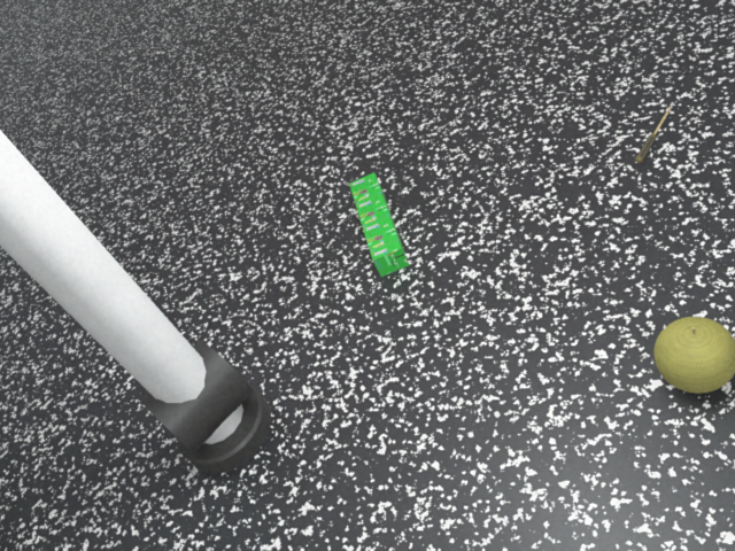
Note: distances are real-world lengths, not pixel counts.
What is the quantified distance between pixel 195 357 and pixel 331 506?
241 mm

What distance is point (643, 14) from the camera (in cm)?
128.4

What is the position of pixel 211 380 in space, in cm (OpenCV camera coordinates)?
(-19.2, 13.0, 89.2)

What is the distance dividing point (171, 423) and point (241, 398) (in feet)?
0.311

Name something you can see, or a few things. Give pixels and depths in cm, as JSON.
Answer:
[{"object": "screwdriver", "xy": [649, 141], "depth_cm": 106.1}, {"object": "box", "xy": [378, 225], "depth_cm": 110.5}]

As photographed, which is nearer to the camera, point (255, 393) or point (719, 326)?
point (719, 326)

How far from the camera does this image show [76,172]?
65.34 inches

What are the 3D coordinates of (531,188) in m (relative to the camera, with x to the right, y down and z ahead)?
(0.242, -0.129, 1.099)

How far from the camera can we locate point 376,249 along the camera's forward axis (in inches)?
42.18

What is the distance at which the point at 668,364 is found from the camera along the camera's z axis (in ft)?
2.539

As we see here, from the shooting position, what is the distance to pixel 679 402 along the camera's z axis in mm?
803

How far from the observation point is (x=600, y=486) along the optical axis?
0.773m

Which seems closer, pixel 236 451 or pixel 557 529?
pixel 557 529

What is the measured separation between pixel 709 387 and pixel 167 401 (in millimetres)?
604

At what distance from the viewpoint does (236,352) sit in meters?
1.089

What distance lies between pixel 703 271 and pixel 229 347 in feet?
2.157

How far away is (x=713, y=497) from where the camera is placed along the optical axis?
0.728m

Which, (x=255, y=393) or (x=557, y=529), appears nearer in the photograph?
(x=557, y=529)
